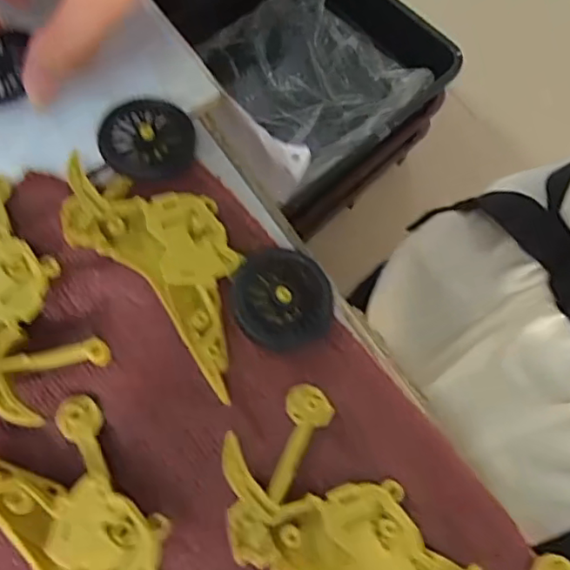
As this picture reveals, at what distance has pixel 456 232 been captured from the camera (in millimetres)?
397

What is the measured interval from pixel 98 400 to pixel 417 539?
0.116 metres

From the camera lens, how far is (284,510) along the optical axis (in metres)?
0.194

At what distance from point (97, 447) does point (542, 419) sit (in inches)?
9.17

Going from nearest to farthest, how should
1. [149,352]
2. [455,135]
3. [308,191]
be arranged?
[149,352]
[308,191]
[455,135]

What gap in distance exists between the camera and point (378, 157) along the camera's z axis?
89.2 centimetres

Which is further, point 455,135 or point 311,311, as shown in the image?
point 455,135

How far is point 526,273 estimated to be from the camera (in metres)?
0.353

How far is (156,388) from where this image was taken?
21.2 centimetres

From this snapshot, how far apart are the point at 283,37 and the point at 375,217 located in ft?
1.330

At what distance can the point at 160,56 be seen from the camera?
0.251m

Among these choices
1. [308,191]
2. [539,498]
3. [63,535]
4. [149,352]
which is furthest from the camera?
[308,191]

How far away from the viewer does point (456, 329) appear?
1.169 feet

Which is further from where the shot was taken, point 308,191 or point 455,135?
point 455,135

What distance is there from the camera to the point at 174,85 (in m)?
0.247

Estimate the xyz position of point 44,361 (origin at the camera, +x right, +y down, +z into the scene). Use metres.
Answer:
(-0.084, 0.026, 0.203)

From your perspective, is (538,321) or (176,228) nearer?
(176,228)

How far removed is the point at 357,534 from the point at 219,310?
0.086 m

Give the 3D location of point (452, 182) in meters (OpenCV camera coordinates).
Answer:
(0.336, -0.211, 1.194)

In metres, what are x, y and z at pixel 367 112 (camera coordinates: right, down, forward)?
(0.127, -0.269, 0.899)

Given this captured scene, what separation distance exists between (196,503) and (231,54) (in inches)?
33.78

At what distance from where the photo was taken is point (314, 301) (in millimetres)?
220

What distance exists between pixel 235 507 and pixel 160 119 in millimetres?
150
